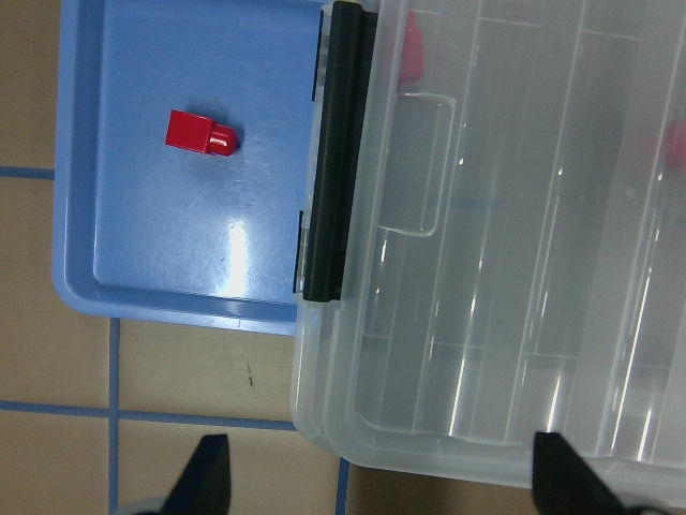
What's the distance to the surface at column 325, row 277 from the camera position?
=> Close to 12.0 in.
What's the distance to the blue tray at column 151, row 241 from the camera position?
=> Close to 18.9 in.
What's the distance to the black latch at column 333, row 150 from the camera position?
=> Close to 11.7 in.
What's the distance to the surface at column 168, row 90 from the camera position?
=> Close to 18.2 in.
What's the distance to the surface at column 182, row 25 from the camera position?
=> Close to 17.9 in.
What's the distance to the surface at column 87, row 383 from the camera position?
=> Close to 19.6 in.
